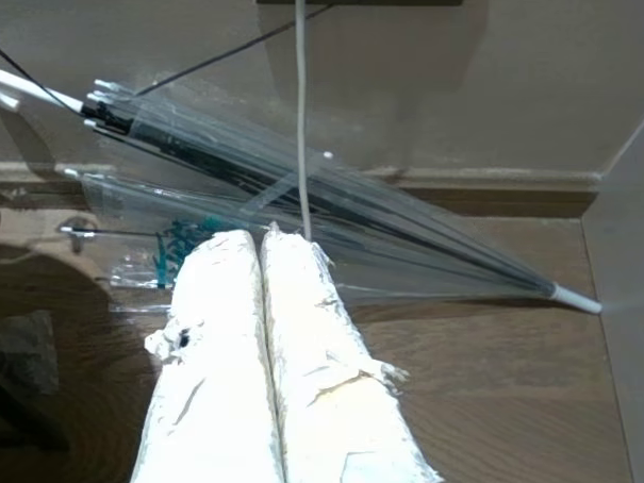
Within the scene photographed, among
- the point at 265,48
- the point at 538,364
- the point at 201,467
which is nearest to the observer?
the point at 201,467

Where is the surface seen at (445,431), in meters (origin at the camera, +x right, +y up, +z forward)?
(0.128, -0.205, 0.749)

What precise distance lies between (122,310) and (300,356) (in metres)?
0.727

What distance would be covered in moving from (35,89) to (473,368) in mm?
553

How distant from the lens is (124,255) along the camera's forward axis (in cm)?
80.9

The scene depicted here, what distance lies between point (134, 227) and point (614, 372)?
55.2 cm

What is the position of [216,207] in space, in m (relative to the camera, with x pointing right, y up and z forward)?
(-0.112, 0.033, 0.715)

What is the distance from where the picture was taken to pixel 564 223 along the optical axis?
0.889 metres

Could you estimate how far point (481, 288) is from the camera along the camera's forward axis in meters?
0.802

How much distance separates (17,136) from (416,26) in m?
0.448

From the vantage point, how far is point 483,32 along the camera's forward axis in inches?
25.58

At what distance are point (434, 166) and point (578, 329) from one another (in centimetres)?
24.3

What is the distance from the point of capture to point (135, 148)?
706mm

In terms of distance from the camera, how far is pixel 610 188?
82.6cm

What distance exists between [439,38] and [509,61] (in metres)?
0.075

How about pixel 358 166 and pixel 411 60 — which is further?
pixel 358 166

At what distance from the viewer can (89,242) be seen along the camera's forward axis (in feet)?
2.706

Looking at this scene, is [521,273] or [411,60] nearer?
[411,60]

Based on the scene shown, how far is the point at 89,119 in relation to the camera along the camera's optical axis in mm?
691

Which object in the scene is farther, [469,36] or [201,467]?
[469,36]

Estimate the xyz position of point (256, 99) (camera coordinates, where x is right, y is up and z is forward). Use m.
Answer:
(-0.070, 0.143, 0.711)

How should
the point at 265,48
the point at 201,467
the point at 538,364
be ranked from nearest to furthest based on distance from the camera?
the point at 201,467 → the point at 265,48 → the point at 538,364

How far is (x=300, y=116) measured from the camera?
28.77 inches
